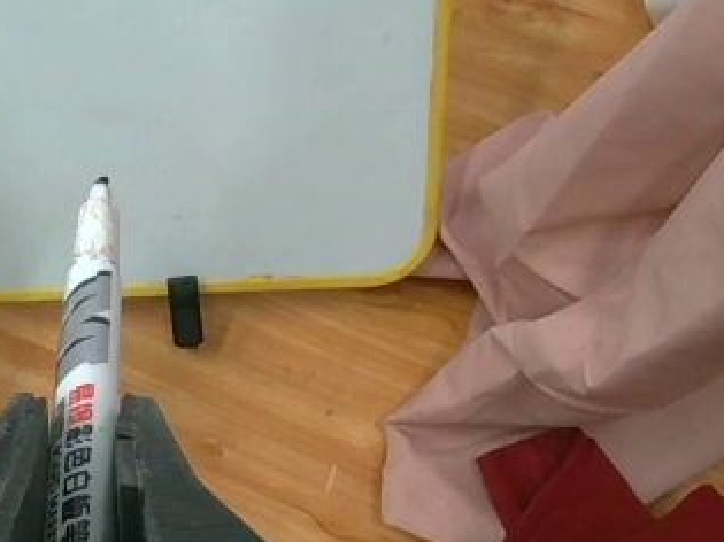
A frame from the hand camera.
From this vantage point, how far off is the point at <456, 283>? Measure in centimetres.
Maybe 46.9 cm.

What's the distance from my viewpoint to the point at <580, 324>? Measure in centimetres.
Around 34.8 cm.

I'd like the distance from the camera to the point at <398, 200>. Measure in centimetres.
The point at <398, 200> sits about 41.5 cm away.

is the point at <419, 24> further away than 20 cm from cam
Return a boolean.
true

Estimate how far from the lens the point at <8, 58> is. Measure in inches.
Looks like 14.4 in.

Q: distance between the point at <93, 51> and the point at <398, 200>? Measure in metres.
They're about 0.137 m apart.

